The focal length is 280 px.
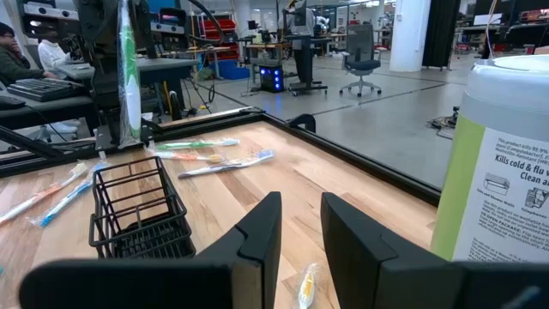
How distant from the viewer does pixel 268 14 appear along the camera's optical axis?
501.1 centimetres

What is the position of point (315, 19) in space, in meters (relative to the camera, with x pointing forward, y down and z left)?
(4.746, -2.332, -0.700)

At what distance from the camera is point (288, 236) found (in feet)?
1.161

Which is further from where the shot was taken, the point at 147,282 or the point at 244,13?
the point at 244,13

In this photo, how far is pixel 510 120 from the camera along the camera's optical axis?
0.144m

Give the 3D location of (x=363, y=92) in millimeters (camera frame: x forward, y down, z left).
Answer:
(4935, -1120, -1581)

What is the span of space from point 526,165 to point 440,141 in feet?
10.371

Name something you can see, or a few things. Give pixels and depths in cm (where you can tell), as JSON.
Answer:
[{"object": "wrapped toothbrush", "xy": [127, 69]}, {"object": "pale-green canister", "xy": [506, 163], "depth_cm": 14.9}, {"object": "small black wire caddy", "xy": [137, 210]}]

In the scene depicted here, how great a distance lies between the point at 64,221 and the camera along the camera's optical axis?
406 mm

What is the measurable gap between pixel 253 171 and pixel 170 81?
0.833m

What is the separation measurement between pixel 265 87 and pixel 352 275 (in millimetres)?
5429

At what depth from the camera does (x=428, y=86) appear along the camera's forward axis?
5.097m

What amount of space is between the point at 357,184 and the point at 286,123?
30.4cm

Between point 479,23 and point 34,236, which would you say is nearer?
point 34,236

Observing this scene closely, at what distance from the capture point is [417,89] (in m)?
4.946

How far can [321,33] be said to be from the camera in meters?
4.995

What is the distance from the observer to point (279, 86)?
519.1cm

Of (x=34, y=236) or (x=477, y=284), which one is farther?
(x=34, y=236)
